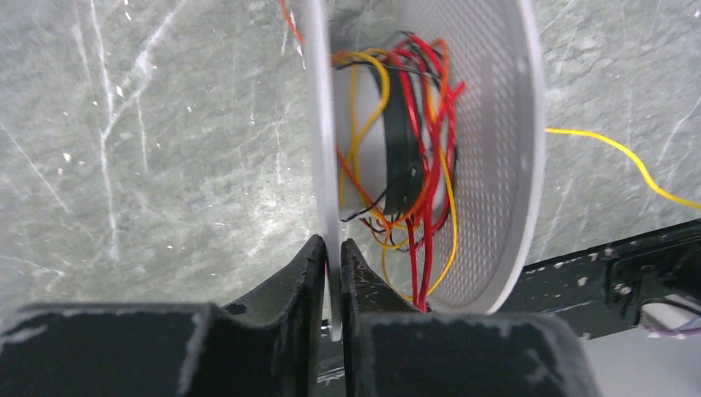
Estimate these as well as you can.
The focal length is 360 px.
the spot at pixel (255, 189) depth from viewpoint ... 30.2 cm
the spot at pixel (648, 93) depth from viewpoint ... 32.5 cm
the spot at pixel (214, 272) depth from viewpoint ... 32.4 cm
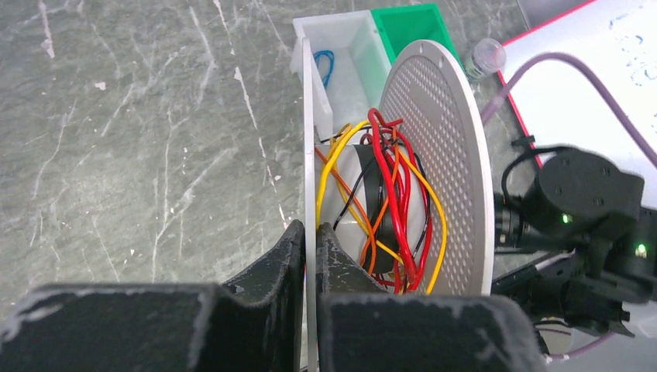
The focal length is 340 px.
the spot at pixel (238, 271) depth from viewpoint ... 44.3 cm
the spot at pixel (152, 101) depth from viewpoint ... 45.1 cm
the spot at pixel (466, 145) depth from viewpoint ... 13.6 cm
